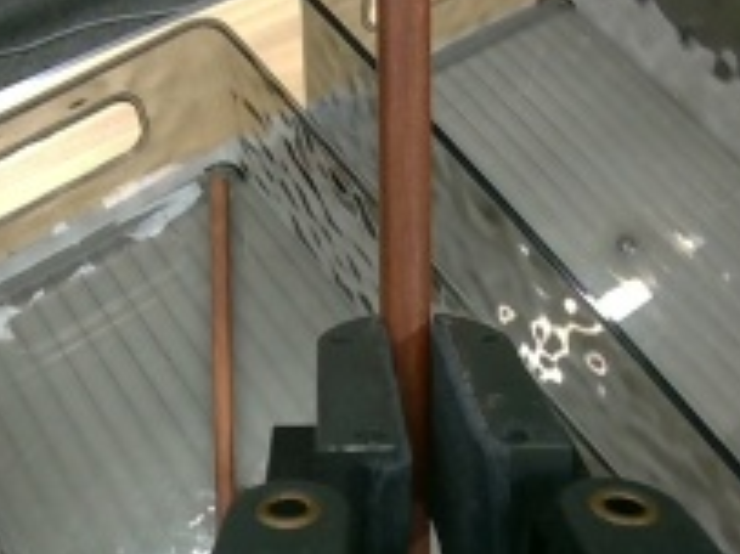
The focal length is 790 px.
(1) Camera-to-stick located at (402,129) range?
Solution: As far as I can tell, the stick located at (402,129) is 9.3 centimetres from the camera.
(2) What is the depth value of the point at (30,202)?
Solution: In camera coordinates, the point at (30,202) has a depth of 28.7 centimetres.
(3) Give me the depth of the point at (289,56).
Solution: From the lens, the point at (289,56) is about 36.8 centimetres away.
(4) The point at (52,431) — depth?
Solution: Relative to the camera, the point at (52,431) sits at a depth of 27.4 centimetres.
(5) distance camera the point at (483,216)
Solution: The point at (483,216) appears at a camera distance of 25.2 centimetres.
